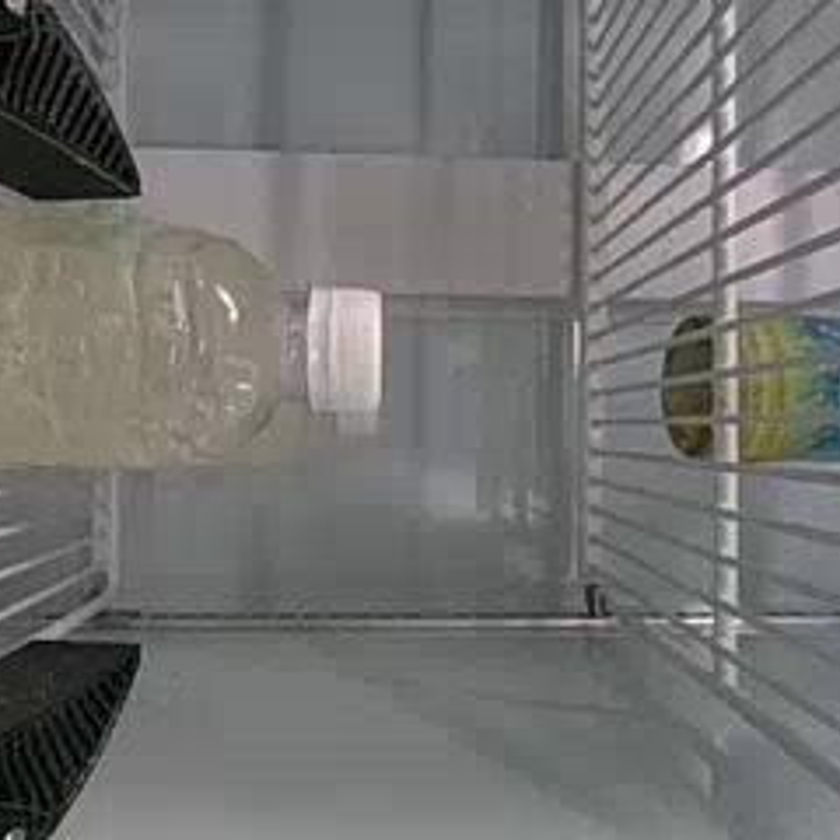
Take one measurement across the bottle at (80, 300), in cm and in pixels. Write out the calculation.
Actual size ≈ 5.6 cm
Endpoints: (80, 211), (80, 463)
Apparent size = 463 − 211 = 252 px
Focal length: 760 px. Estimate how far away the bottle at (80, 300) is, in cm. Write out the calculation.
Depth = focal length × actual size ÷ apparent size = 760 × 5.6 ÷ 252 = 16.9 cm
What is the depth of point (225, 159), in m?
0.445
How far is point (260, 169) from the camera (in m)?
0.446
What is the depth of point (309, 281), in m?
0.448
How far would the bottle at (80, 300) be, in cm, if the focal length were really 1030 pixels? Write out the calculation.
Depth = focal length × actual size ÷ apparent size = 1030 × 5.6 ÷ 252 = 22.9 cm
